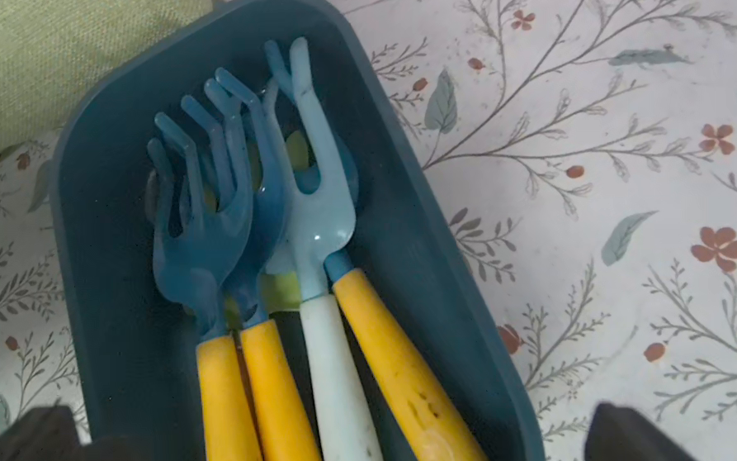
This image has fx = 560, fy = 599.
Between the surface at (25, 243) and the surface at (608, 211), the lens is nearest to the surface at (608, 211).
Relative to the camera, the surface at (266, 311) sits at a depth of 269 mm.
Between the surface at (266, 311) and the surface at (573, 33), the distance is 202 mm.
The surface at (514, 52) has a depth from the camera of 287 mm.
